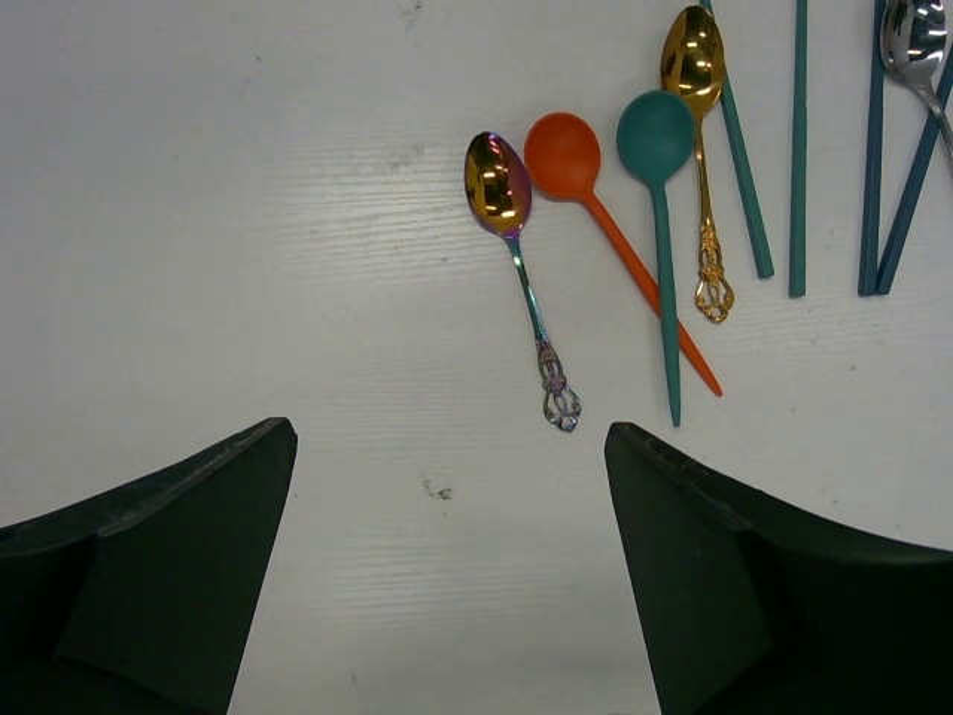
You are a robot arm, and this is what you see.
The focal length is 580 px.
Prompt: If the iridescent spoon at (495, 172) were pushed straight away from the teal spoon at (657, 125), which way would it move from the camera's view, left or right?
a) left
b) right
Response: a) left

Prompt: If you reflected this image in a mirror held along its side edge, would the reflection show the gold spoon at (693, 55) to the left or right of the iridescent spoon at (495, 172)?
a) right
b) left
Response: b) left

